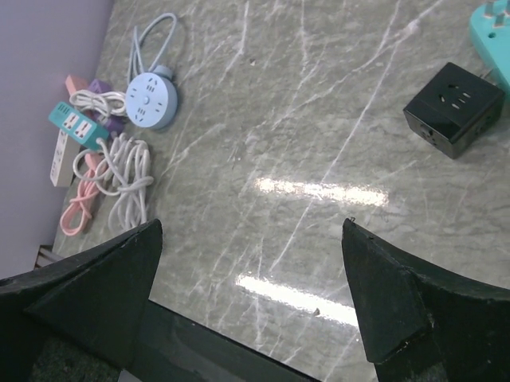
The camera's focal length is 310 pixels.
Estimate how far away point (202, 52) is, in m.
0.576
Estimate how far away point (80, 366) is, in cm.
8.6
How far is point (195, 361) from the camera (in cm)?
45.2
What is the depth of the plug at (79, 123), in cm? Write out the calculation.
Actual span ≈ 4.8 cm
Edge pixels: (71, 136), (85, 116)
Span in the image = √((85 − 71)² + (136 − 116)²) = 24 px
Depth = focal length × actual span / span in the image = 310 × 4.8 / 24 = 62.0 cm
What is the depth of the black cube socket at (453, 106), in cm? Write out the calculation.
Actual span ≈ 7.0 cm
Edge pixels: (428, 82), (480, 132)
Span in the image = √((480 − 428)² + (132 − 82)²) = 72 px
Depth = focal length × actual span / span in the image = 310 × 7.0 / 72 = 30.1 cm
